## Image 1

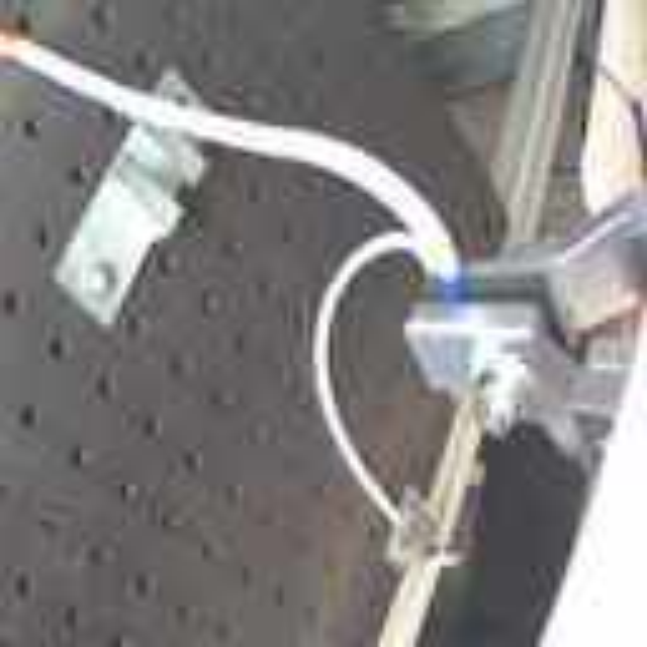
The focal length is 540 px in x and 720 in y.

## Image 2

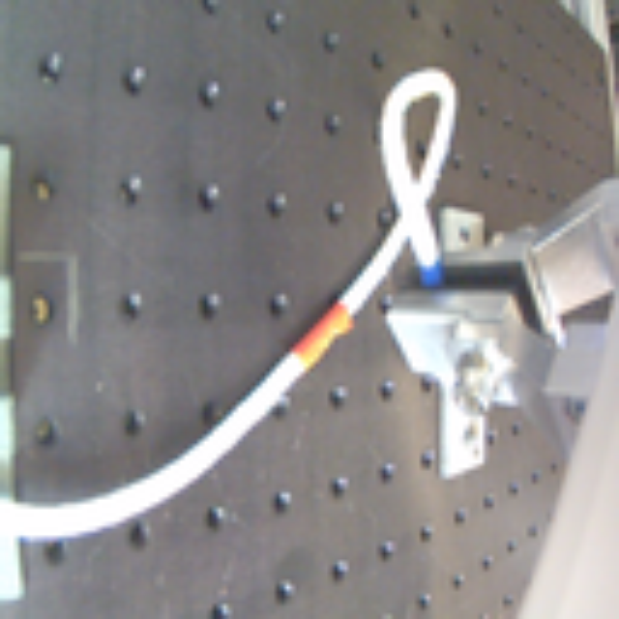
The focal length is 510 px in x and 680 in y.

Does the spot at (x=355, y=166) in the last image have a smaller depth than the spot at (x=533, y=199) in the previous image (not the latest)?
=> yes
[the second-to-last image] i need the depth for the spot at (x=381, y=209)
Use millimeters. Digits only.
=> 321
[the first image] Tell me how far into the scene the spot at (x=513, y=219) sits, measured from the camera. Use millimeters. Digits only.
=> 410
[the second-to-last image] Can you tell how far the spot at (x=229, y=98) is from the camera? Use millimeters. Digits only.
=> 259
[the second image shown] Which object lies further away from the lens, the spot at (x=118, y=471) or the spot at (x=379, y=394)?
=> spot at (x=379, y=394)
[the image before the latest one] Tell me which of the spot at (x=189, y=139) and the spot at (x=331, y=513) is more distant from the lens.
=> spot at (x=331, y=513)
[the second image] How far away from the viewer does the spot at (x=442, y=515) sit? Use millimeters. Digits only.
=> 222
